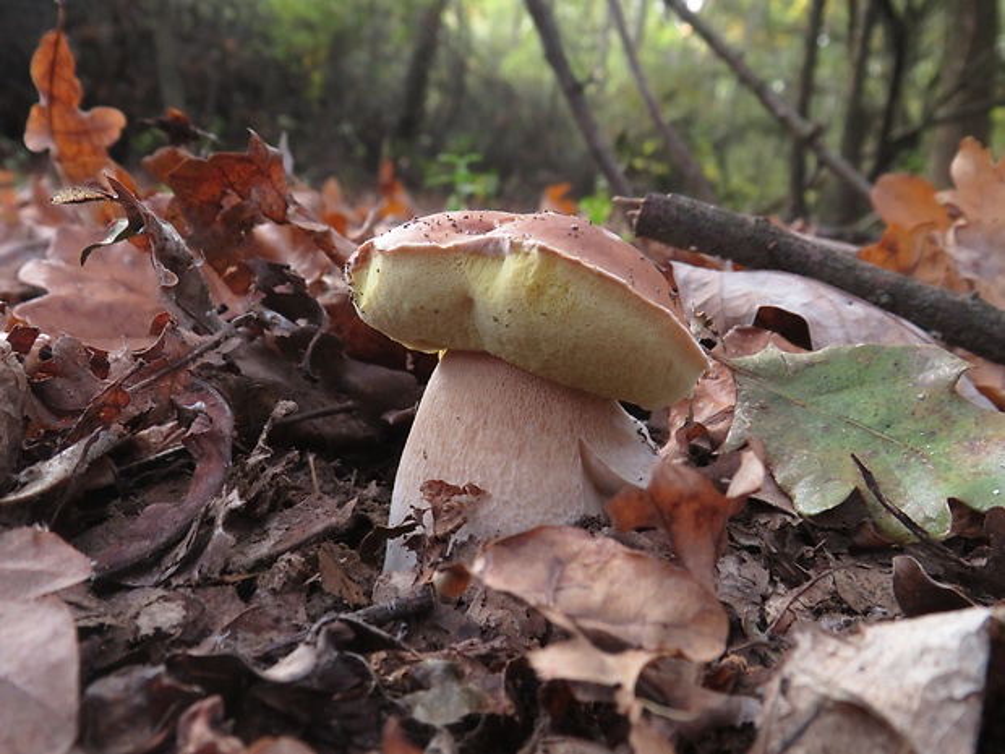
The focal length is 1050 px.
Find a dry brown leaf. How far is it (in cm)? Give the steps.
Position in the image: (602, 592)
Endpoints: (482, 550), (725, 631)
Size in pixels = √((725 - 482)² + (631 - 550)²) = 256 px
Real size ≈ 5.2 cm
Distance = focal length × real size / size in pixels = 1050 × 5.2 / 256 = 21.3 cm
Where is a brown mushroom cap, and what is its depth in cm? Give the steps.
Position in the image: (529, 302)
Endpoints: (357, 253), (701, 351)
Size in pixels = √((701 - 357)² + (351 - 253)²) = 358 px
Real size ≈ 8.7 cm
Distance = focal length × real size / size in pixels = 1050 × 8.7 / 358 = 25.5 cm
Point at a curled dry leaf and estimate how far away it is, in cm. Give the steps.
Position in the image: (793, 299)
Endpoints: (676, 279), (929, 338)
Size in pixels = √((929 - 676)² + (338 - 279)²) = 260 px
Real size ≈ 9.3 cm
Distance = focal length × real size / size in pixels = 1050 × 9.3 / 260 = 37.6 cm
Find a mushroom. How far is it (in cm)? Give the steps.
Position in the image: (526, 360)
Endpoints: (454, 214), (597, 513)
Size in pixels = √((597 - 454)² + (513 - 214)²) = 331 px
Real size ≈ 8.4 cm
Distance = focal length × real size / size in pixels = 1050 × 8.4 / 331 = 26.6 cm
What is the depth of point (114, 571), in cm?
25.1
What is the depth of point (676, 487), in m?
0.226
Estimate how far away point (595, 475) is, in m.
0.280
